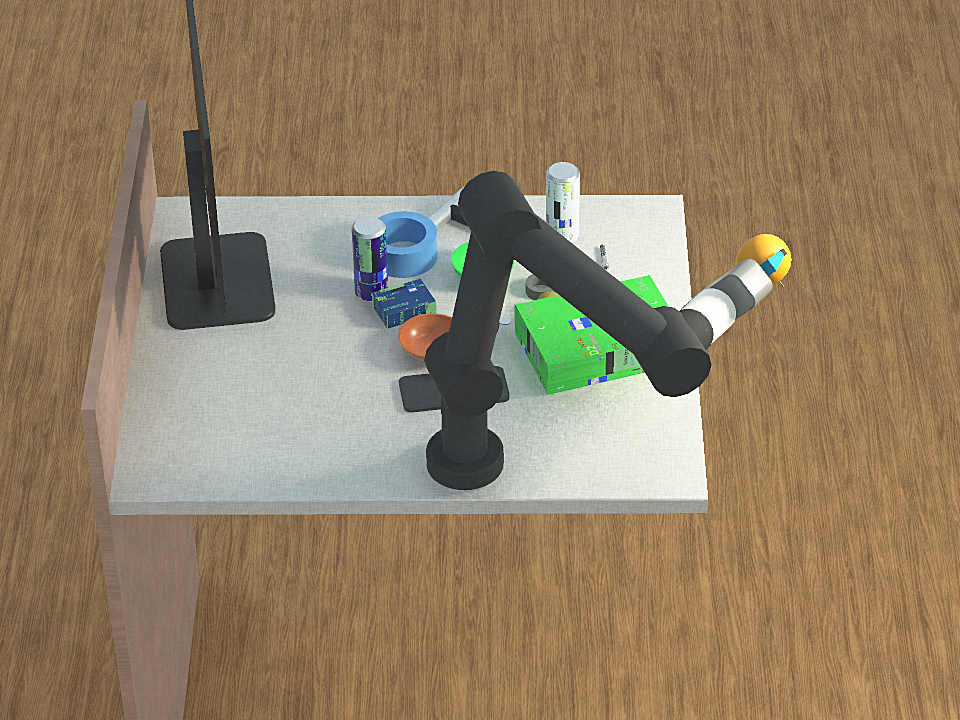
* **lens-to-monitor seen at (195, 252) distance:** 13.9 ft
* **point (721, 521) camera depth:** 17.0 ft
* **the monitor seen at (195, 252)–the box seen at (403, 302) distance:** 1.1 ft
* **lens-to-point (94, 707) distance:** 15.9 ft
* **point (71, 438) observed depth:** 17.6 ft
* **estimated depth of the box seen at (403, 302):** 13.8 ft
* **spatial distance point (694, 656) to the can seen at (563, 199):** 3.4 ft
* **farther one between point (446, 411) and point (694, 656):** point (694, 656)
